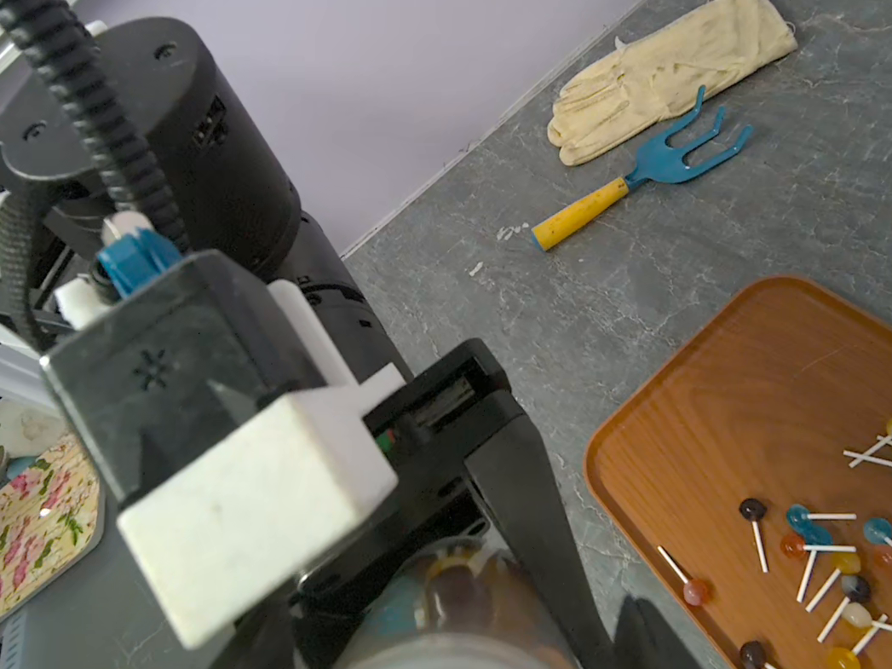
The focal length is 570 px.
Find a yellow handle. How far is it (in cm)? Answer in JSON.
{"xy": [552, 233], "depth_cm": 57.3}
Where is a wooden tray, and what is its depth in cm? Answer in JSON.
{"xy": [791, 382], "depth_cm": 40.9}
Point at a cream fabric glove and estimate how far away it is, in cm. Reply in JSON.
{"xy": [631, 90], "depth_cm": 61.8}
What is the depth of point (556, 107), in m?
0.664
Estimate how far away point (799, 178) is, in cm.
48.5
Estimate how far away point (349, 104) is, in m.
0.686
